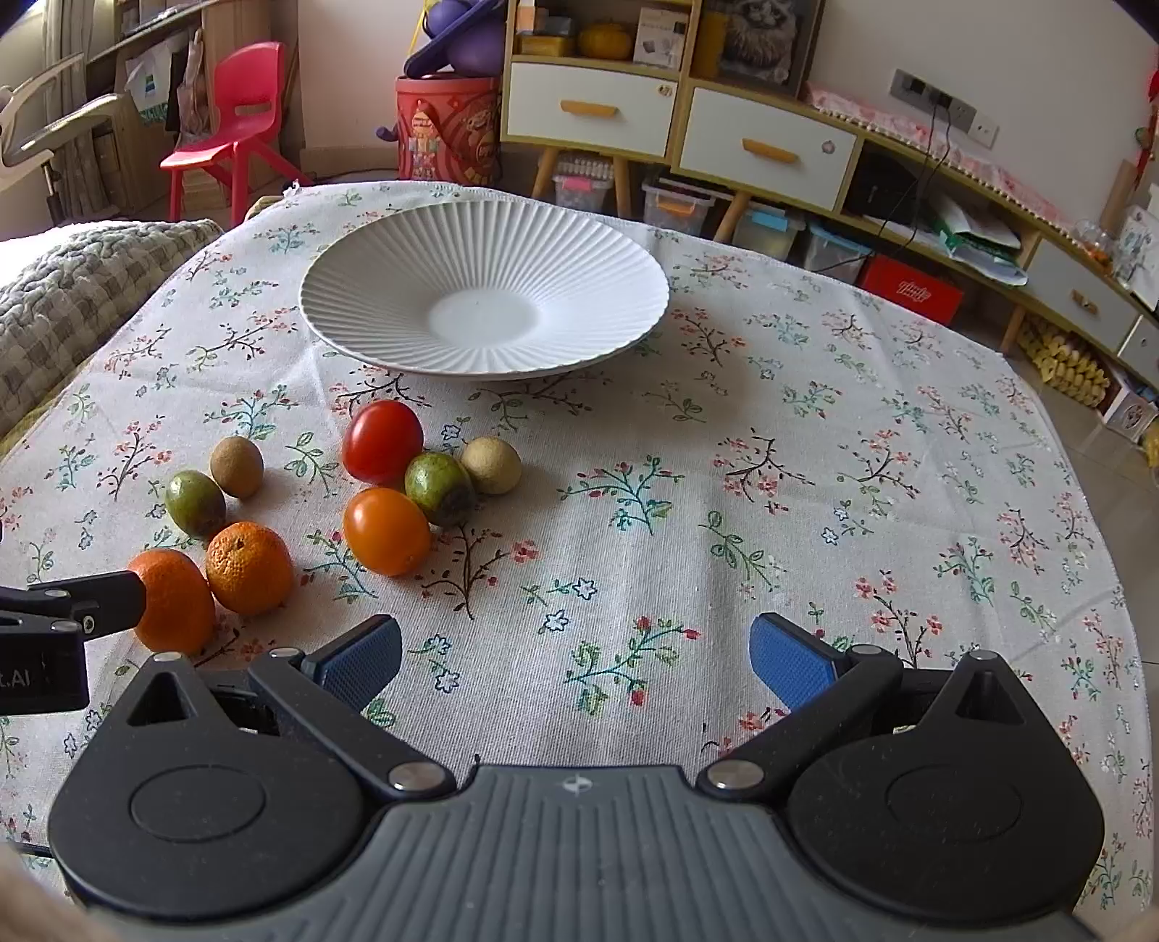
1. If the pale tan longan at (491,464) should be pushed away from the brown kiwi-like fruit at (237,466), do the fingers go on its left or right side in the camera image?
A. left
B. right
A. left
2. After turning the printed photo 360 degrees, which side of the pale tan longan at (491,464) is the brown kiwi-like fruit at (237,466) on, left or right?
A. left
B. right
A. left
